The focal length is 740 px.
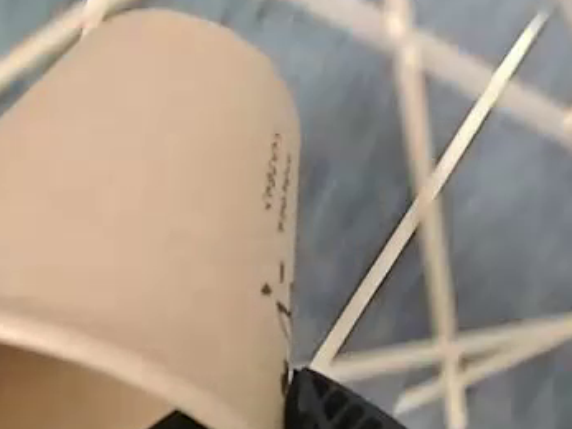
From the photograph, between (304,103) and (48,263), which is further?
(304,103)

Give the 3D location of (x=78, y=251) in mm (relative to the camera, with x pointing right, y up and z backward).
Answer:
(-28, -5, -103)

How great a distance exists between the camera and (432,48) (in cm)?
27.8

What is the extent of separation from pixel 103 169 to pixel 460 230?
0.18 metres

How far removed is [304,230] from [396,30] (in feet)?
0.27

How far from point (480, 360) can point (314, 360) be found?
6.3 centimetres

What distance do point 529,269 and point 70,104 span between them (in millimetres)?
193

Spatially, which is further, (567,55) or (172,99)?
(567,55)

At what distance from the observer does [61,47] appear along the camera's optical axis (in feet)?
0.86

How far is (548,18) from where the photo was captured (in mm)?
285

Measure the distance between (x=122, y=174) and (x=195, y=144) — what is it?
19 millimetres

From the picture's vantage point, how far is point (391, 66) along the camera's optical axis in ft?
0.91

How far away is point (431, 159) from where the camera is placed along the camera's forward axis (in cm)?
27.3

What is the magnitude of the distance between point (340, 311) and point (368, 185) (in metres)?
0.05

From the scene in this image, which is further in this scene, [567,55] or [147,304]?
[567,55]

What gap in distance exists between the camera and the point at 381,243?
269 mm

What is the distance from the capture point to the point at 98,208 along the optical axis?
0.366 ft

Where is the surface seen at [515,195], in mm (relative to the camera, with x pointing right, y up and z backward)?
(86, 7, -276)

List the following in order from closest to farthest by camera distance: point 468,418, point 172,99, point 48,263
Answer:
point 48,263
point 172,99
point 468,418

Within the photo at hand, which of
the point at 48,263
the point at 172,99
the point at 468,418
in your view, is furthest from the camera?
the point at 468,418

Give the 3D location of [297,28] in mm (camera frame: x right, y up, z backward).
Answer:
(4, 66, -273)

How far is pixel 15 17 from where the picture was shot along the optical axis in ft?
0.86

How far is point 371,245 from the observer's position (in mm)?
268
